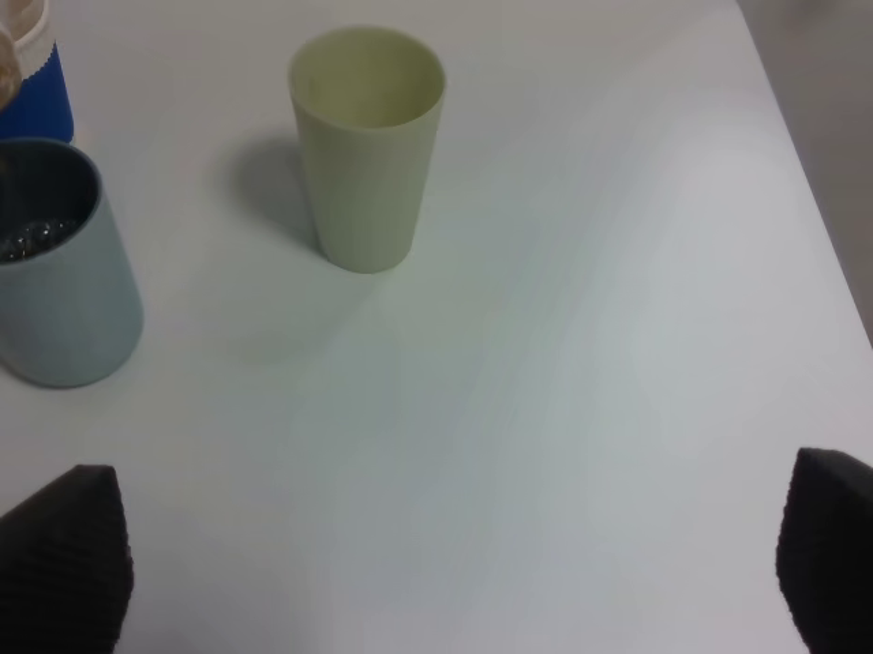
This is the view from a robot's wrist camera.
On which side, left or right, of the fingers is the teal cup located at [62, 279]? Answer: Left for the teal cup located at [62, 279].
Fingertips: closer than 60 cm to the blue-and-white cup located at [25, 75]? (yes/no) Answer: yes
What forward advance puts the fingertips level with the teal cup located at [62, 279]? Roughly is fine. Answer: It's 21 cm.
